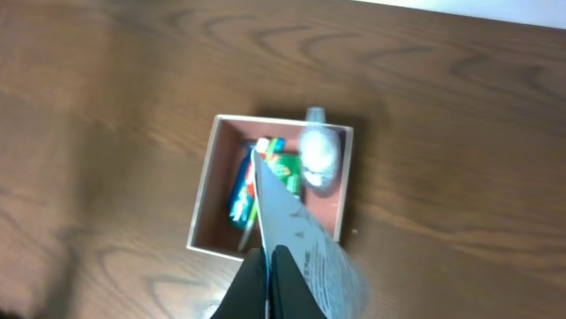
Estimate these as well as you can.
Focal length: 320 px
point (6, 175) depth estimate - 643mm
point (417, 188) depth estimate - 473mm
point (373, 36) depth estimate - 542mm
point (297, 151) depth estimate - 520mm
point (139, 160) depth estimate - 582mm
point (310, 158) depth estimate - 371mm
